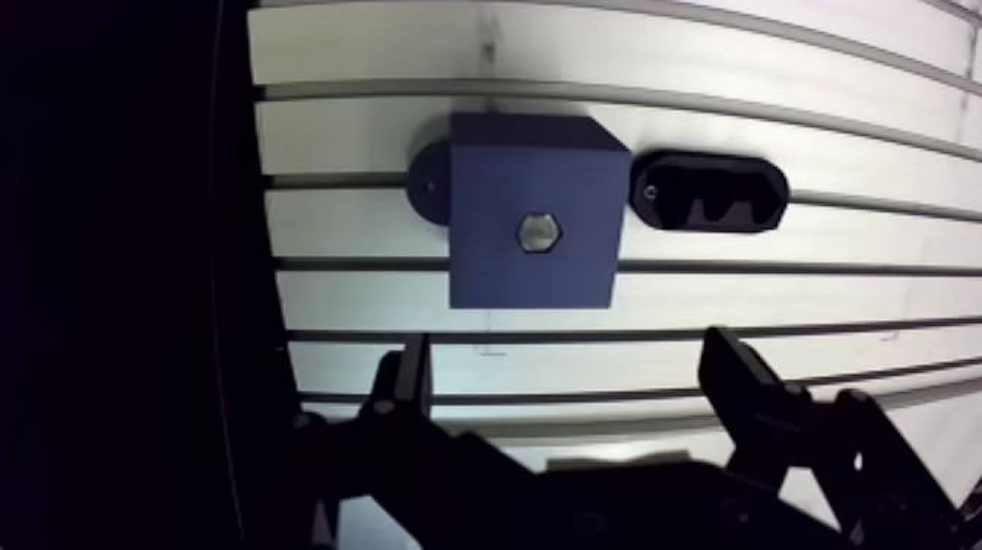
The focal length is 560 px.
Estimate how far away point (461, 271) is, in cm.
24.4
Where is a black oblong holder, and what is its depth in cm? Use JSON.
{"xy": [708, 192], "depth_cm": 27.2}
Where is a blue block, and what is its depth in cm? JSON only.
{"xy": [529, 234], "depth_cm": 23.6}
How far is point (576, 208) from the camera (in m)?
0.232
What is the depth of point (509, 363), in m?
0.355
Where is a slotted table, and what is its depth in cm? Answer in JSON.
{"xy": [819, 293], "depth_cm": 34.1}
